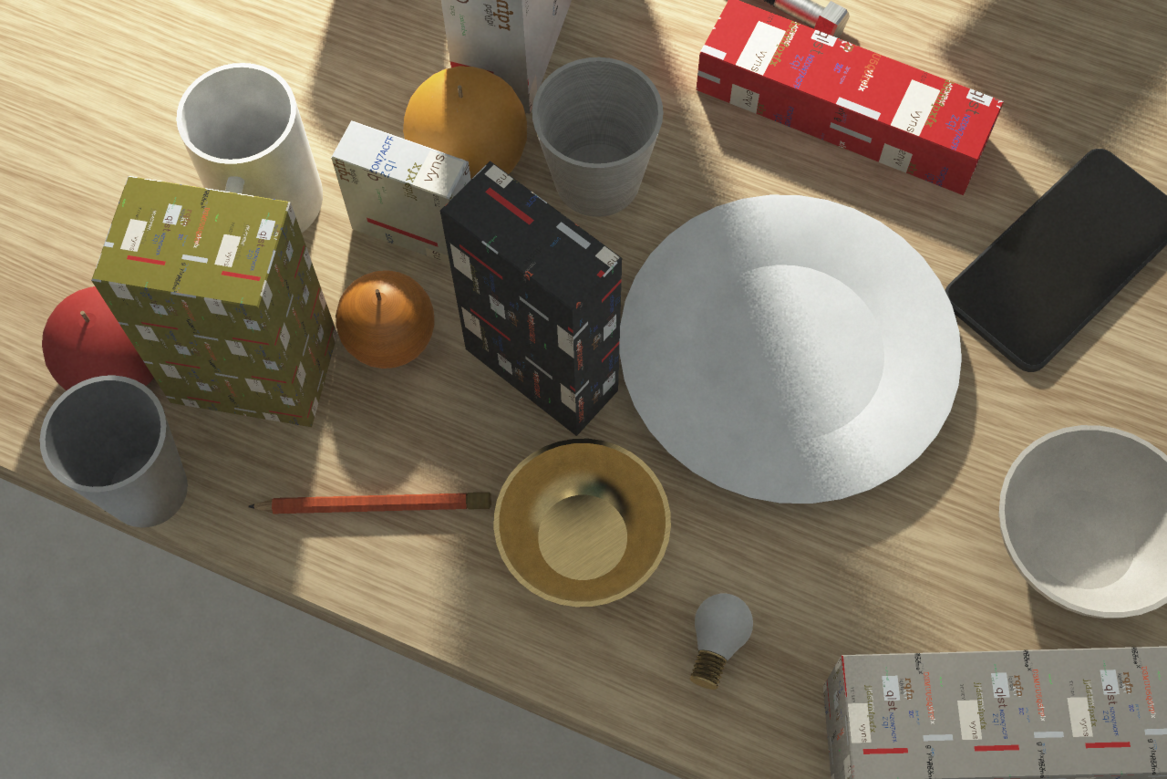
So is the bulb seen at column 718, row 636 further from the camera than 50 cm, would you say? Answer: Yep
Looking at this photo, what's the depth of the bowl seen at column 582, row 522 in cm? Answer: 91.4 cm
What is the distance between the camera and the cup seen at column 114, row 448 in cm? Answer: 91.5 cm
What's the camera's distance to the phone seen at column 1062, row 260 in cm? Answer: 97.7 cm
